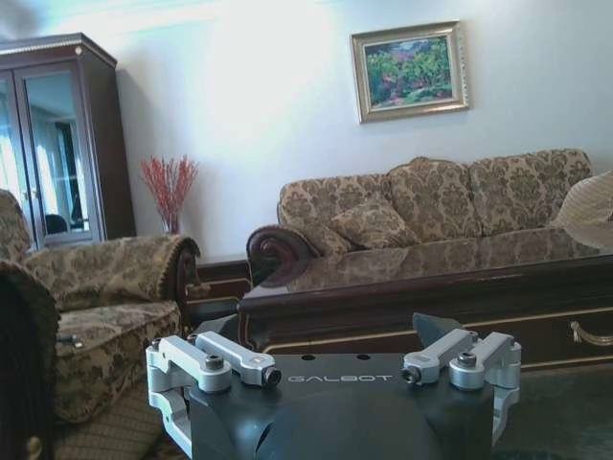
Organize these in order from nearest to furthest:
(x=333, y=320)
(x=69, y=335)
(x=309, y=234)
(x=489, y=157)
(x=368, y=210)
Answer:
1. (x=333, y=320)
2. (x=69, y=335)
3. (x=309, y=234)
4. (x=368, y=210)
5. (x=489, y=157)

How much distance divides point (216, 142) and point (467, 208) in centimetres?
182.5

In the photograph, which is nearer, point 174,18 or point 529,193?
point 529,193

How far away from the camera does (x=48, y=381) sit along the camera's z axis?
71.2 cm

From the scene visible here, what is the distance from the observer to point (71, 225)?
2.510 m

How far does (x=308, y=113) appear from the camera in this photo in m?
2.777

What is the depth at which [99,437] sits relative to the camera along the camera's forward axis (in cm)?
86.2

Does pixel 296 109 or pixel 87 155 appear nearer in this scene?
pixel 87 155

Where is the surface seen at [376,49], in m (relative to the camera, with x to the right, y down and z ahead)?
(0.494, -1.362, 2.736)

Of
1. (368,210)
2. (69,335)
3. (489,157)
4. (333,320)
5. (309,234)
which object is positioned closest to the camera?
(333,320)

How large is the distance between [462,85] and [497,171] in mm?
732

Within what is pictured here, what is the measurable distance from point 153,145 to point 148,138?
0.207 feet

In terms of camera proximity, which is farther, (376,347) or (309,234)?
(309,234)

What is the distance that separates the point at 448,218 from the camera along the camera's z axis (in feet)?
7.914

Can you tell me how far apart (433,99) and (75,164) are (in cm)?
252.6

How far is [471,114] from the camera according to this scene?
2.725 meters

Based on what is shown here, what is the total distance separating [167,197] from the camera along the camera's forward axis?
2.648 meters

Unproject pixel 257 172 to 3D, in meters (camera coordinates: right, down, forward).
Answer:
(-0.383, -0.469, 2.798)

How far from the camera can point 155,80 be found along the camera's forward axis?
282.0cm

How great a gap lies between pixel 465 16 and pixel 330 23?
38.52 inches

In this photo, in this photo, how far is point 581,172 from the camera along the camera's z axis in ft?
7.770

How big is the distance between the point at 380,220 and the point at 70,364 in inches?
69.50

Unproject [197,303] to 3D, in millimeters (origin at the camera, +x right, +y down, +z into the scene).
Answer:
(-593, 357, 2014)
